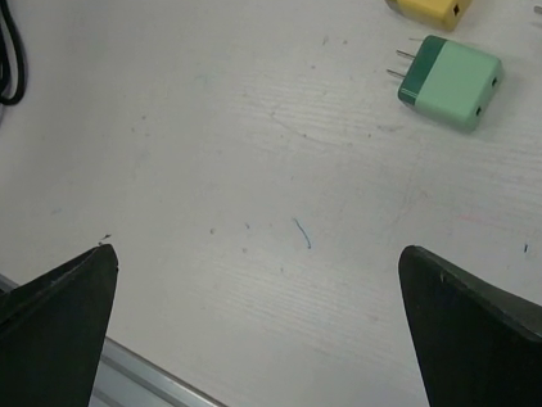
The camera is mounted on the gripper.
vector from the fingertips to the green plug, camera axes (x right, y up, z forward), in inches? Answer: (4.2, 3.2, 5.1)
